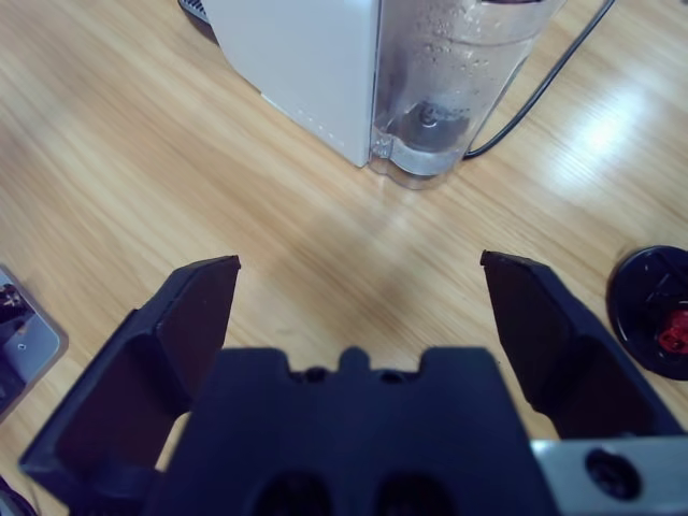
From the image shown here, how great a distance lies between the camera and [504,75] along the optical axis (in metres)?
0.17

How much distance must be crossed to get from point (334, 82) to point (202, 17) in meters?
0.20

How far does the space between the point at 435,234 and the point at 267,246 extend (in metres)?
0.14

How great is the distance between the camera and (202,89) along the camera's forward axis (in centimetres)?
30.6

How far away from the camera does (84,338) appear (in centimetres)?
25.3

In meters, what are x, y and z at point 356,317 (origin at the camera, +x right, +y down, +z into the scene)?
(0.003, 0.036, 0.259)

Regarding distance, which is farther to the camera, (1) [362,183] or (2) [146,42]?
(2) [146,42]

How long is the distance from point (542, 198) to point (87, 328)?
0.40 metres

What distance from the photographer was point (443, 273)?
0.27 metres

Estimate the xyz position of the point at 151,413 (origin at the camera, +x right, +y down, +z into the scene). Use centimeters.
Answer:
(-4.7, 3.2, 7.4)

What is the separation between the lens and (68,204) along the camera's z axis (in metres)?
0.28

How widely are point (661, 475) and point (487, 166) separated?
288mm

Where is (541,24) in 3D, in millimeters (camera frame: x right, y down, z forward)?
(84, -111, 139)

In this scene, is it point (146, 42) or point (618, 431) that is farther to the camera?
point (146, 42)

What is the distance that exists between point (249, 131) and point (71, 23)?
25.4 cm

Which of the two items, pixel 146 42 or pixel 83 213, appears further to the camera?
pixel 146 42

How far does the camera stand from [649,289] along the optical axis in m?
0.26

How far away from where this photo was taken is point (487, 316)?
260 mm

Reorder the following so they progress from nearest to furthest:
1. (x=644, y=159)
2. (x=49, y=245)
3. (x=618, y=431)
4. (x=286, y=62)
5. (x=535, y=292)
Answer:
(x=618, y=431) < (x=535, y=292) < (x=286, y=62) < (x=49, y=245) < (x=644, y=159)

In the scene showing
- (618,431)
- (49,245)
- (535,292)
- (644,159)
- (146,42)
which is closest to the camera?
(618,431)

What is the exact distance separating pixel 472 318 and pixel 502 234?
0.258 feet

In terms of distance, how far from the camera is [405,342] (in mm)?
255

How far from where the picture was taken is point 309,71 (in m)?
0.22
